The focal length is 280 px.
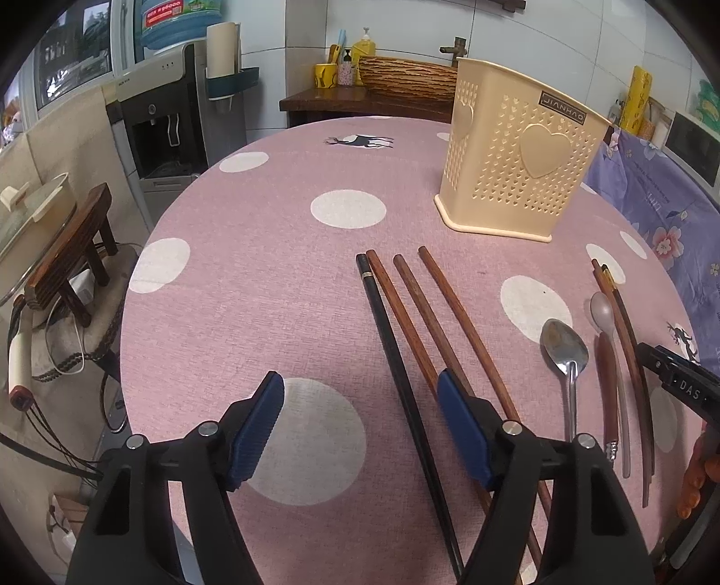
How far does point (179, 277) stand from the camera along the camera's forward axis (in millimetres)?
188

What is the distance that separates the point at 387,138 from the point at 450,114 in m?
0.395

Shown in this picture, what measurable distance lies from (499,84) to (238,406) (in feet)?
0.780

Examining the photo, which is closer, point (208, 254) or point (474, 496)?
point (474, 496)

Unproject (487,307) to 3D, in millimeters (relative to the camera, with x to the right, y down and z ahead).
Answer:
(93, 4, 187)

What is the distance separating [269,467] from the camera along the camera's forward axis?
0.114 m

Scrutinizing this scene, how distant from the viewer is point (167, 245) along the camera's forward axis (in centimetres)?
21.2

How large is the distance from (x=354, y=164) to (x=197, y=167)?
0.629m

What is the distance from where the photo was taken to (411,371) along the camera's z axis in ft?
0.505

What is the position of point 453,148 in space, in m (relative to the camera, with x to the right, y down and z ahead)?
(0.085, -0.140, 0.214)

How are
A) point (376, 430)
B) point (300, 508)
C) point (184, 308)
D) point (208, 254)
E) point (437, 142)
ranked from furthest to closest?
point (437, 142)
point (208, 254)
point (184, 308)
point (376, 430)
point (300, 508)

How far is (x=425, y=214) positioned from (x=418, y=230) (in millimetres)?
30

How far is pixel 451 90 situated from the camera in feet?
1.991

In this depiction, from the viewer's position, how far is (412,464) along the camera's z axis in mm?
120

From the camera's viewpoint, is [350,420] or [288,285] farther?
[288,285]

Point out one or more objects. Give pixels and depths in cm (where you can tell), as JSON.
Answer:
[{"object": "bench", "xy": [69, 247]}, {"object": "black chopstick", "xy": [396, 356], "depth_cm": 15.4}]

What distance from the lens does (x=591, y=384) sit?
0.479 ft

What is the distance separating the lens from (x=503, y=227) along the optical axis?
239 mm
